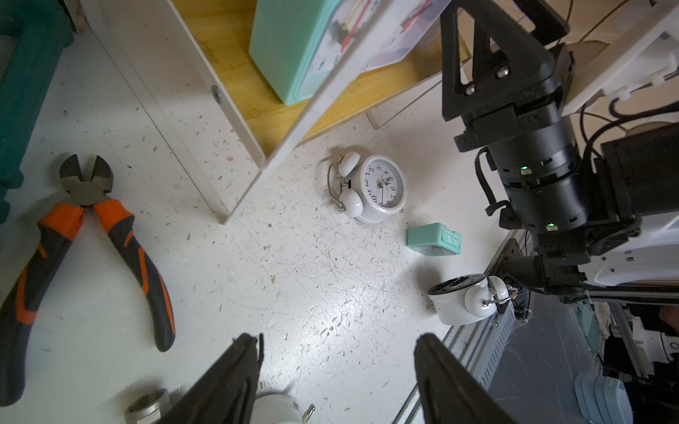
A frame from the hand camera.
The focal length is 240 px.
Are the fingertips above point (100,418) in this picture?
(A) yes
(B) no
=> A
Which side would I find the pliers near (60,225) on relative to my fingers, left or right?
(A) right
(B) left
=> B
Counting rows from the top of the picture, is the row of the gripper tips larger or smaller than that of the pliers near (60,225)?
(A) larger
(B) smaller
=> A
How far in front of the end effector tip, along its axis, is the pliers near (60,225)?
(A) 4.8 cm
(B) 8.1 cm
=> B
